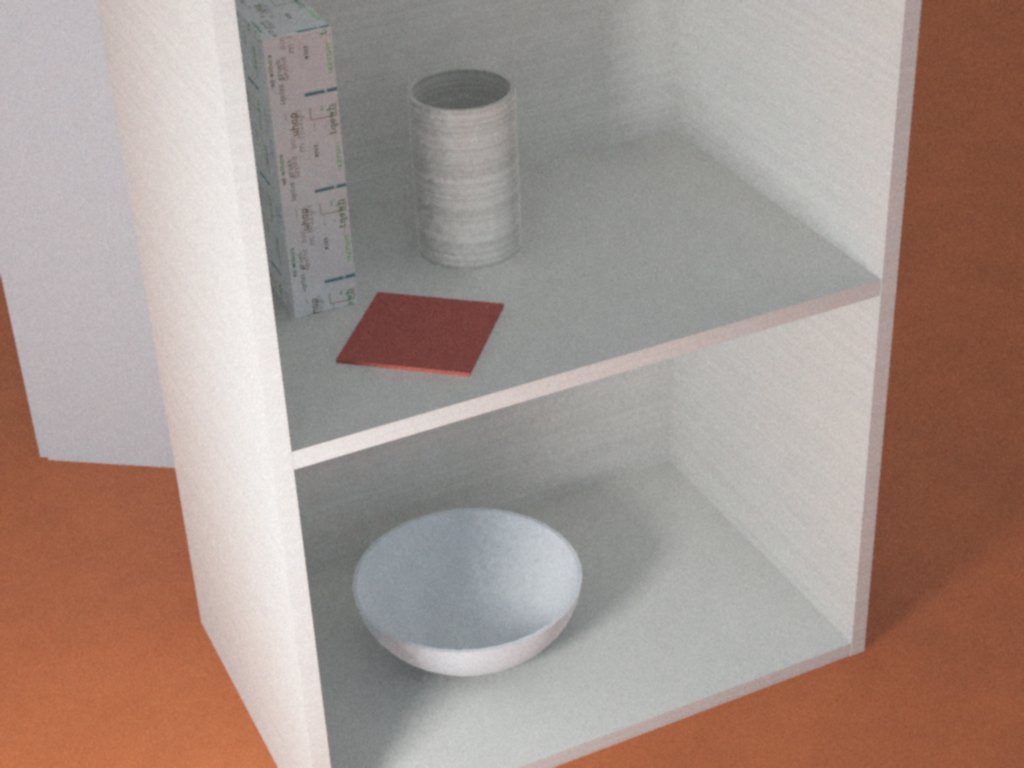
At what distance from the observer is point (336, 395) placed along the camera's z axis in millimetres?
1025

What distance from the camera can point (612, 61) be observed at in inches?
49.48

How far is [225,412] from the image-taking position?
1.052 meters

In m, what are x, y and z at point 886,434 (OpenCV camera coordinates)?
(0.312, 0.042, 1.505)

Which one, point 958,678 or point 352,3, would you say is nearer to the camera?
point 352,3

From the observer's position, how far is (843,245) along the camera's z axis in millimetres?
1142

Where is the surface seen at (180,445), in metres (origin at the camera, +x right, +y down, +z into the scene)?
(-0.223, 0.041, 1.216)

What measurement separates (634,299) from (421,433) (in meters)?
0.289

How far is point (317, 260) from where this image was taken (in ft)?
3.560

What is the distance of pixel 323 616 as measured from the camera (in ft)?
4.319

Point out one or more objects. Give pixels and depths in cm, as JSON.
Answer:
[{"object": "tile", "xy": [421, 334], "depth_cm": 107.3}, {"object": "box", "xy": [298, 153], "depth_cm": 104.5}]

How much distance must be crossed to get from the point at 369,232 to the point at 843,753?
18.31 inches

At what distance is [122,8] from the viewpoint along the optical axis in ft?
3.330

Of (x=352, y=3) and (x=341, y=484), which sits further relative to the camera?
(x=341, y=484)

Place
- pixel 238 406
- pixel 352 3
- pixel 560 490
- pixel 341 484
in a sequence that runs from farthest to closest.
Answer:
pixel 560 490 → pixel 341 484 → pixel 352 3 → pixel 238 406

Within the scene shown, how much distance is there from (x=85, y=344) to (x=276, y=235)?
41.6cm

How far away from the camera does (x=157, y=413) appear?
4.840 ft
